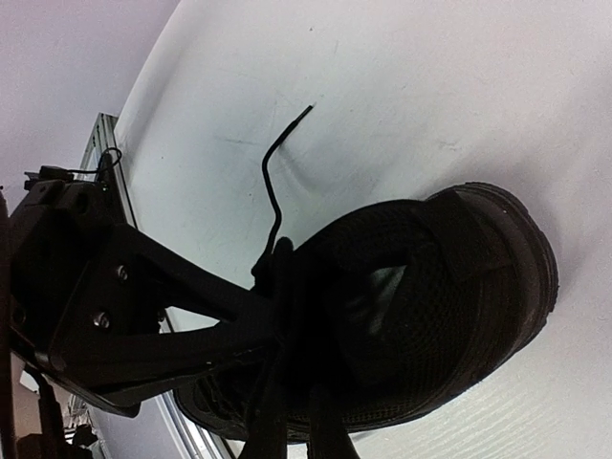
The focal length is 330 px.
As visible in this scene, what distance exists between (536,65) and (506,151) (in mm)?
57

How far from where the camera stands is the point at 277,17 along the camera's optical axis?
27.1cm

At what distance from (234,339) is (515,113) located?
0.580 feet

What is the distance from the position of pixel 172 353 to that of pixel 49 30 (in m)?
0.580

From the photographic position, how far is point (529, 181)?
0.141m

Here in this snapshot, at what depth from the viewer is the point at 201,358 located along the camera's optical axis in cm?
10.1

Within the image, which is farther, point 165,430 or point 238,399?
point 165,430

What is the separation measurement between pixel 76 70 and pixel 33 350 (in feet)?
1.864

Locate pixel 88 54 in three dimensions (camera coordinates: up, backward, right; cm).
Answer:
(30.2, -43.3, -36.3)

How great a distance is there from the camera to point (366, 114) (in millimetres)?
207

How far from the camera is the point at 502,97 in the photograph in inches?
5.90

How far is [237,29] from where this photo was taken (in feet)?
1.019

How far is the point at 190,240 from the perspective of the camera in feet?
1.082

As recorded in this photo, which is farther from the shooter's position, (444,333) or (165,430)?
(165,430)

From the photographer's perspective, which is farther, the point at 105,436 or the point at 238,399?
the point at 105,436

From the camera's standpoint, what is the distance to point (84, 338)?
0.089 metres

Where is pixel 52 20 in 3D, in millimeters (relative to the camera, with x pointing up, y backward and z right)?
(338, -350, -398)

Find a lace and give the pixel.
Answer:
(270, 183)
